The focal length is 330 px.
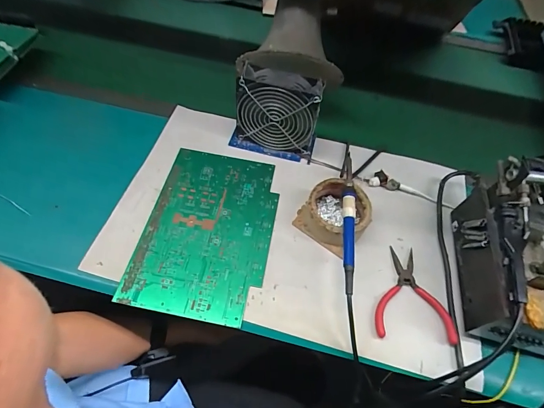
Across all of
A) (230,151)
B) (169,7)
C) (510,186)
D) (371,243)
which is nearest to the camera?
(510,186)

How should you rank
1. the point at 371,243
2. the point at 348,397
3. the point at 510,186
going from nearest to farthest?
the point at 510,186 < the point at 371,243 < the point at 348,397

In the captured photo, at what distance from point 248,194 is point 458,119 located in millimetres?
472

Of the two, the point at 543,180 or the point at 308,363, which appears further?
the point at 308,363

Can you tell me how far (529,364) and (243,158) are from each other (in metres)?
0.456

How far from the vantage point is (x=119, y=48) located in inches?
25.34

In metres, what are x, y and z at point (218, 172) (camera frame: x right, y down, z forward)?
(-0.081, -0.048, 0.496)

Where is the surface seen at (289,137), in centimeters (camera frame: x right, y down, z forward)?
(2.7, -10.1, 50.3)

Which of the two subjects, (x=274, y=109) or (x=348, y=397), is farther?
(x=348, y=397)

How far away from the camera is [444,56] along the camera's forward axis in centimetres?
73.1

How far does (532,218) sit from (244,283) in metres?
0.371

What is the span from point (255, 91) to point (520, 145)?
0.559 metres

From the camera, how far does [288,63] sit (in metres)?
0.472

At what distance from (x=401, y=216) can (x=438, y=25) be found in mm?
493

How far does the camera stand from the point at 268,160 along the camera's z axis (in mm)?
520

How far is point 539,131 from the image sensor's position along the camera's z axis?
652mm

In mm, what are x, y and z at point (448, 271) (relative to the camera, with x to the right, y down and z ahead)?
(235, 90, 446)

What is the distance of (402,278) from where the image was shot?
0.427 m

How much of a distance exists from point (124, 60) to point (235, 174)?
1.221 ft

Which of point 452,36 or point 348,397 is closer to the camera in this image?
point 348,397

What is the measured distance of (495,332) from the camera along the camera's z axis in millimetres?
367

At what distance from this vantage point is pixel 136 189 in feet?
1.514

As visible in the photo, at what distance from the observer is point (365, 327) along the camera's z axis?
392 millimetres
